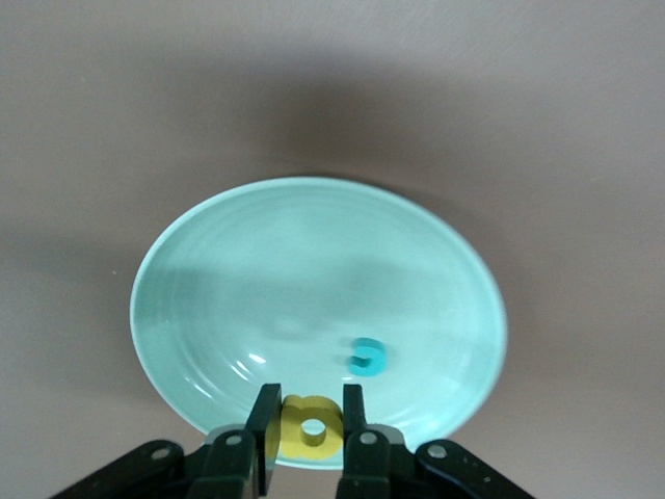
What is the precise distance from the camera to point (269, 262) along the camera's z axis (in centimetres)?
21.4

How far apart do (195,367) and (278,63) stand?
0.585 ft

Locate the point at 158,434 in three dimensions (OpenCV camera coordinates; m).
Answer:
(-0.131, 0.133, 0.295)

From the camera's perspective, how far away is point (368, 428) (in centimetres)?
12.1

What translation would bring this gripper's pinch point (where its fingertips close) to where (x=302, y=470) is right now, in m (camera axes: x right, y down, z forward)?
(-0.015, 0.104, 0.144)

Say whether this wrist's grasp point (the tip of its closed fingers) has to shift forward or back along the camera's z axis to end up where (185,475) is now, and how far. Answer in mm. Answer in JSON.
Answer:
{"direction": "back", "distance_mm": 56}

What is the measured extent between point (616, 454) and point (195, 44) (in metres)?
0.367

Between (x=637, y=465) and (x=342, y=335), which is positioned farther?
(x=637, y=465)

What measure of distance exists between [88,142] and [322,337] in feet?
0.520

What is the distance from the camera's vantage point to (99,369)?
26.6 centimetres

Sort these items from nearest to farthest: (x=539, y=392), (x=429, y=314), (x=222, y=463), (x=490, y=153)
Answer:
1. (x=222, y=463)
2. (x=490, y=153)
3. (x=429, y=314)
4. (x=539, y=392)

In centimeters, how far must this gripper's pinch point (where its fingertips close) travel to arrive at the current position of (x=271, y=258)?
8.1

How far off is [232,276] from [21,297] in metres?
0.135

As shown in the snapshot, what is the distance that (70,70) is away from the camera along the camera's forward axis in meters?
0.178

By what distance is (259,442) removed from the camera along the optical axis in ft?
0.410

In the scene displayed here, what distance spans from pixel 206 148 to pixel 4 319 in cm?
18.0

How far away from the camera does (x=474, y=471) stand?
3.93 inches

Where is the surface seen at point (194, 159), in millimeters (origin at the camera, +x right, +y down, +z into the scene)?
(-68, -46, 195)

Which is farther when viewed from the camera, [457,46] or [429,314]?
[429,314]

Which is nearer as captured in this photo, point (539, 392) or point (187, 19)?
point (187, 19)

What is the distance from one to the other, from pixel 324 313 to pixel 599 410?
197 mm

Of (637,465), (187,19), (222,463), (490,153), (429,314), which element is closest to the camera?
(222,463)

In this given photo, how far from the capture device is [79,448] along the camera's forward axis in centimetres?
30.7

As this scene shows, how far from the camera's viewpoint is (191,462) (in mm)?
114

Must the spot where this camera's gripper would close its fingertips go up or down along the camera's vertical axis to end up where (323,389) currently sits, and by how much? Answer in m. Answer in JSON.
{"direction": "down", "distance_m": 0.024}

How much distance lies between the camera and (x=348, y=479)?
3.61 inches

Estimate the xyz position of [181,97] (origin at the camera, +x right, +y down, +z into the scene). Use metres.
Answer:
(-0.070, -0.071, 0.182)
